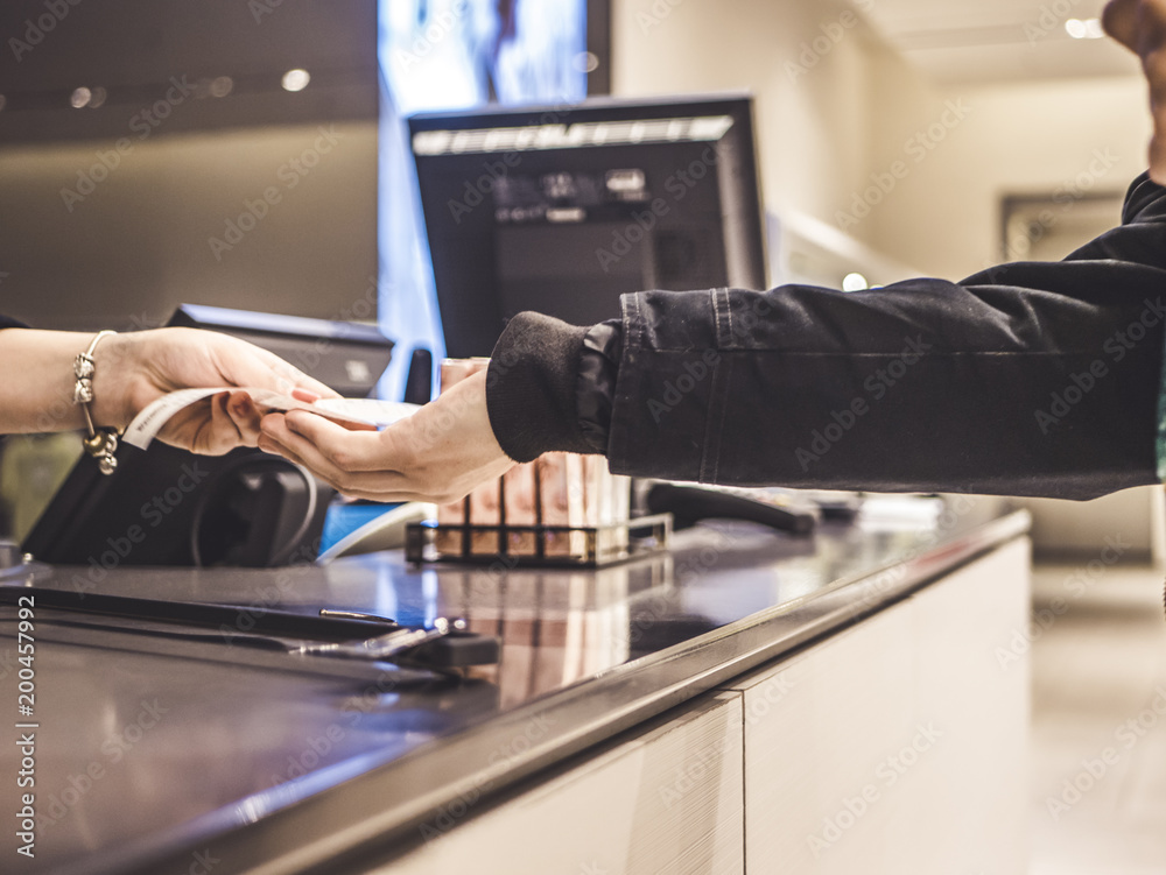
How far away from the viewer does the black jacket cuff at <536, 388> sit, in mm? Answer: 956 millimetres
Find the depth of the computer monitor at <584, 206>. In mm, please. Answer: 1561 millimetres
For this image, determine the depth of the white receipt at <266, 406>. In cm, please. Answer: 106.3 centimetres
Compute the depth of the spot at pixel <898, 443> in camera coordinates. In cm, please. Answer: 94.1 centimetres
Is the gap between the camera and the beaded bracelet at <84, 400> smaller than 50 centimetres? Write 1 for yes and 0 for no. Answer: 0
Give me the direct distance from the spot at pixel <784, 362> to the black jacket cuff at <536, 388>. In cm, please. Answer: 14.1 centimetres
